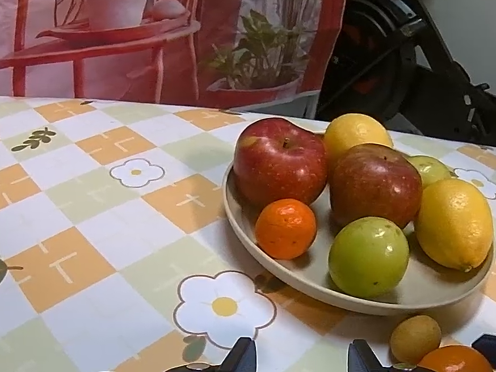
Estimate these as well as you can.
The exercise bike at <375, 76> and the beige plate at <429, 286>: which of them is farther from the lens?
the exercise bike

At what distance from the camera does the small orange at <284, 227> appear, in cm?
24.6 cm

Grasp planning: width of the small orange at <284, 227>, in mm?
36 mm

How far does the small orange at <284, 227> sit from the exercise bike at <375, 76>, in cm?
117.1 cm

